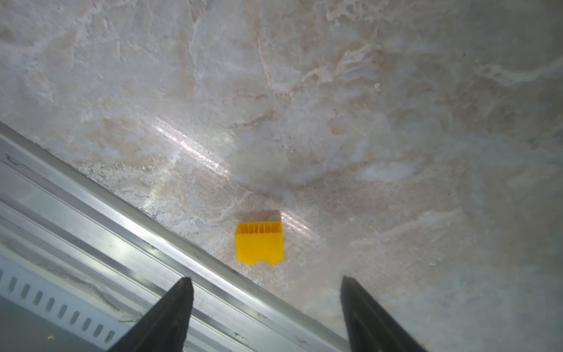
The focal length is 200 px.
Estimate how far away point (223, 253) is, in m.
0.150
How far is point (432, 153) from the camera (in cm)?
12.5
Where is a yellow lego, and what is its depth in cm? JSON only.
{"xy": [259, 237], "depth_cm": 12.8}
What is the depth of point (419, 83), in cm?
11.5
